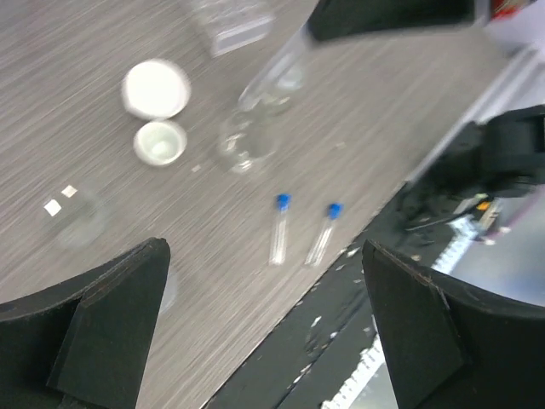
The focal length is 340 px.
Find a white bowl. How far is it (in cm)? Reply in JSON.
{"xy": [159, 142], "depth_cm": 35.0}
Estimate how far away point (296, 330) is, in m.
0.380
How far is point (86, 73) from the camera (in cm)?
35.8
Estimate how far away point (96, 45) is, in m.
0.365
